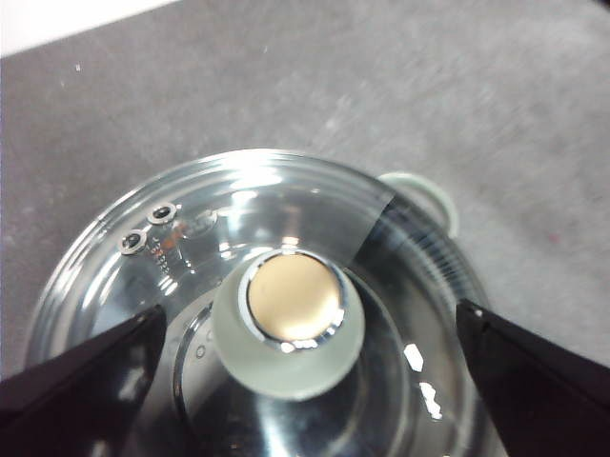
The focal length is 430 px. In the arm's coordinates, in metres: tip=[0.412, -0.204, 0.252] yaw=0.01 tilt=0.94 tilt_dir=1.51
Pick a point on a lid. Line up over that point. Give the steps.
Lid: at (308, 288)
Going straight down, the gripper lands at: (296, 379)
Error right in the image ≈ 0.003 m
Error up in the image ≈ 0.032 m
Image right, in the arm's axes = (cos(yaw), sin(yaw)) = (cos(0.01), sin(0.01)) = (1.000, 0.010)
Image up, in the arm's axes = (-sin(yaw), cos(yaw)) = (-0.010, 1.000)
Move = error right × image right + error up × image up = 0.003 × (1.000, 0.010) + 0.032 × (-0.010, 1.000) = (0.003, 0.032) m
New position = tip + move = (0.412, -0.204) + (0.003, 0.032) = (0.415, -0.172) m
Distance to move = √(0.003² + 0.032²) = 0.032 m
Lined up before the move (within 0.02 m)? 0.032 ≥ 0.02, so no
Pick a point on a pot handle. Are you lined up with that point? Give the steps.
Pot handle: at (403, 181)
Going straight down, the gripper lands at: (296, 379)
Error right in the image ≈ 0.080 m
Error up in the image ≈ 0.153 m
Image right, in the arm's axes = (cos(yaw), sin(yaw)) = (cos(0.01), sin(0.01)) = (1.000, 0.010)
Image up, in the arm's axes = (-sin(yaw), cos(yaw)) = (-0.010, 1.000)
Move = error right × image right + error up × image up = 0.080 × (1.000, 0.010) + 0.153 × (-0.010, 1.000) = (0.078, 0.154) m
New position = tip + move = (0.412, -0.204) + (0.078, 0.154) = (0.490, -0.050) m
Distance to move = √(0.078² + 0.154²) = 0.173 m
Lined up (within 0.02 m)? 0.173 ≥ 0.02, so no
